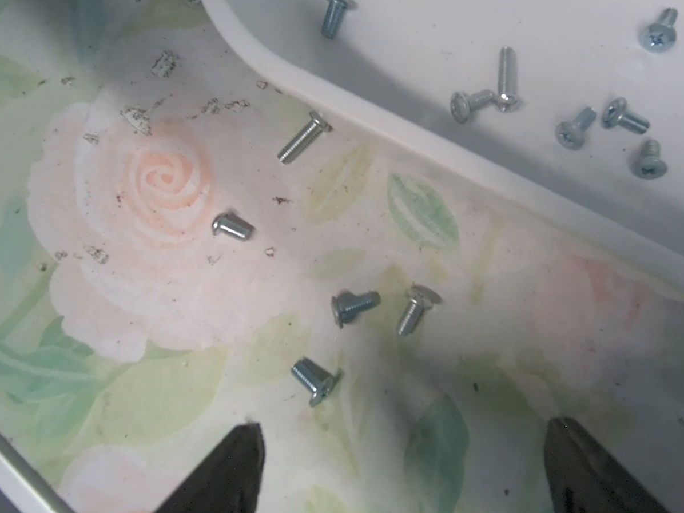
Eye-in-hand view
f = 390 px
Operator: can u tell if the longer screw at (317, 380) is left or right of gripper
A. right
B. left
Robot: B
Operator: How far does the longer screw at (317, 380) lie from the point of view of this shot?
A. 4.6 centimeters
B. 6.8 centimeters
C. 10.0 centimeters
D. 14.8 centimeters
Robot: D
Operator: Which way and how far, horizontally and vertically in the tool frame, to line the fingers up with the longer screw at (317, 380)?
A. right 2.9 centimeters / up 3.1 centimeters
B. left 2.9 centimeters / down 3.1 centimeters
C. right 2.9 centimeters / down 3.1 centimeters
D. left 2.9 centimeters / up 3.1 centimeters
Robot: B
